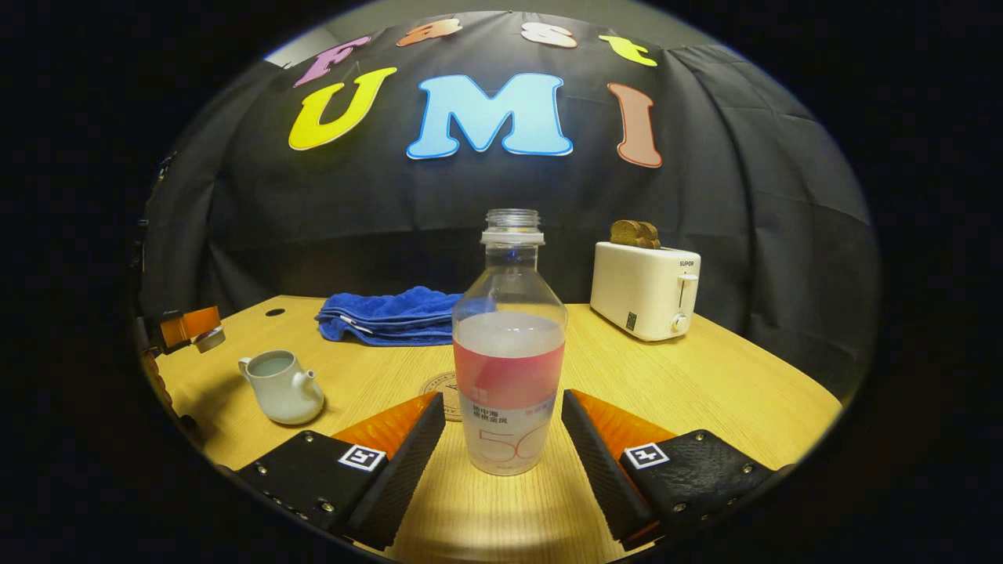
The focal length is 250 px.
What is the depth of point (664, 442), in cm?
6.4
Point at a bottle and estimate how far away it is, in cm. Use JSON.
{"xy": [510, 314], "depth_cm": 10.6}
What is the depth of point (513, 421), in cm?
11.1
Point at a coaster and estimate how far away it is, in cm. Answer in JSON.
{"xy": [443, 382], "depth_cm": 25.8}
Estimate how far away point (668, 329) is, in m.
0.334
